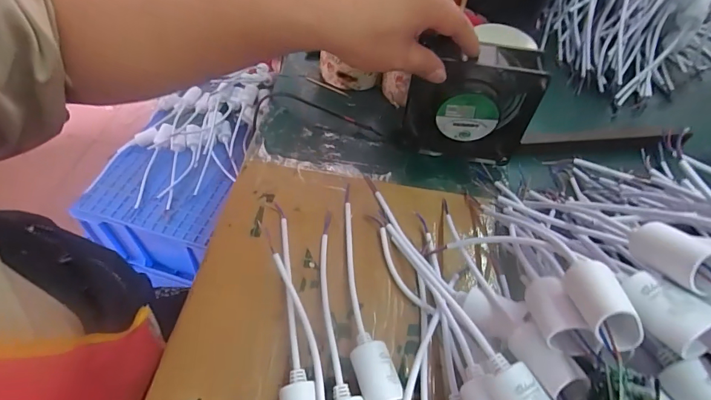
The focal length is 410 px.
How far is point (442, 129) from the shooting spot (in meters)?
0.420

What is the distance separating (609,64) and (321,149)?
15.99 inches

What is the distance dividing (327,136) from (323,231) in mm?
129

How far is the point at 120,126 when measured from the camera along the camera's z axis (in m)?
1.505

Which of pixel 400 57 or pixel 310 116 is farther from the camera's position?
pixel 310 116

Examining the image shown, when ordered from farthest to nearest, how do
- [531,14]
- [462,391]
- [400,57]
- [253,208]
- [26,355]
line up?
[531,14] → [253,208] → [400,57] → [462,391] → [26,355]

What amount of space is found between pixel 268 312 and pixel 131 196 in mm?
562

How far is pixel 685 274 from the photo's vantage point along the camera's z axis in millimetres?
223

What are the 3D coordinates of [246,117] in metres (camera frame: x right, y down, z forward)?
(-0.225, -0.171, 0.850)

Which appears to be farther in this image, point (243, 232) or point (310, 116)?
point (310, 116)

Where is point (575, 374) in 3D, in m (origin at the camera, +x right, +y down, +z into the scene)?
(0.123, 0.098, 0.230)

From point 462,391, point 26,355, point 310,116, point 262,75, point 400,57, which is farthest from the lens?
point 262,75

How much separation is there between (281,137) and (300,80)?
103 millimetres

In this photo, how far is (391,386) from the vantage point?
0.913ft

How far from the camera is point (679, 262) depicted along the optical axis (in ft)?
0.733

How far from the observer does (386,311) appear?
0.343 meters

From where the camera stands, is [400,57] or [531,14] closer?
[400,57]

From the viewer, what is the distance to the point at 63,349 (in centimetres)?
23.6

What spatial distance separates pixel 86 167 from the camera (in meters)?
1.459

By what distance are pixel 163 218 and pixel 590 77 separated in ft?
2.307

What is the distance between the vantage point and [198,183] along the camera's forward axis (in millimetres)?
785

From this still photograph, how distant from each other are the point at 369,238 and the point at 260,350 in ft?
0.442

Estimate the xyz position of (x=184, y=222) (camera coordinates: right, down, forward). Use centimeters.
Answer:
(-30.4, 4.0, 72.7)
